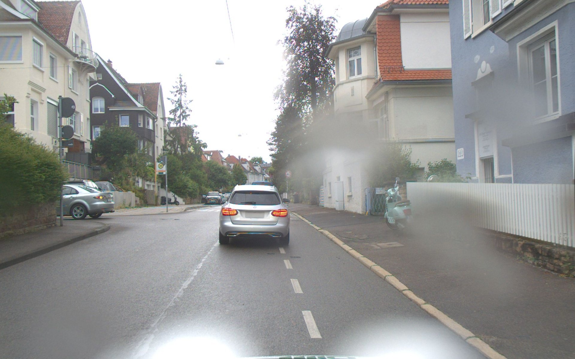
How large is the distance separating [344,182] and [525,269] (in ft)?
55.7

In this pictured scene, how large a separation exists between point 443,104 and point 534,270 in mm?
15409

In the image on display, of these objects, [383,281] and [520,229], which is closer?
[383,281]

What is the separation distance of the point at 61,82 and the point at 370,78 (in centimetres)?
2278

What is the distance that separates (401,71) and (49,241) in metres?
15.8

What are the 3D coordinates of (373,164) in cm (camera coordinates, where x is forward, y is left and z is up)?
(2045, -346, 49)

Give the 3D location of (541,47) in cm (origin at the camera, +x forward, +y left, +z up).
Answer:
(972, -500, 248)

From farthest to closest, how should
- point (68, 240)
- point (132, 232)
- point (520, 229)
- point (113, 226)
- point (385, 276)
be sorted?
1. point (113, 226)
2. point (132, 232)
3. point (68, 240)
4. point (520, 229)
5. point (385, 276)

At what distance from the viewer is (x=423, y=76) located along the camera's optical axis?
21440mm

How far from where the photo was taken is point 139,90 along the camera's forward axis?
62.5 metres

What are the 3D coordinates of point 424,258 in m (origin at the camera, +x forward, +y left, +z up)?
(9.10, -2.48, -1.47)

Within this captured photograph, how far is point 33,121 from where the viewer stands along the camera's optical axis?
30.1 meters

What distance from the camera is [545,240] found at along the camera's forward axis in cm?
800

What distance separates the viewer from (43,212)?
13.6m

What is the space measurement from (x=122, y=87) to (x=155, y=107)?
7.94 meters

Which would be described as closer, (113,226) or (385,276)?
(385,276)

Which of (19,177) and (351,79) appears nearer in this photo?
(19,177)

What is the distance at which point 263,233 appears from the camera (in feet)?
36.3

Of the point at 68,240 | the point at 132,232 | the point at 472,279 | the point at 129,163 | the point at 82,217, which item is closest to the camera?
the point at 472,279

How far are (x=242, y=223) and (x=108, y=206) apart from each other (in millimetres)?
10766

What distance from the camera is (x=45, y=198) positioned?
1329cm

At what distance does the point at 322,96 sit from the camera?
33.1m

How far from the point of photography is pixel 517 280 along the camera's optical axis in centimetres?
692
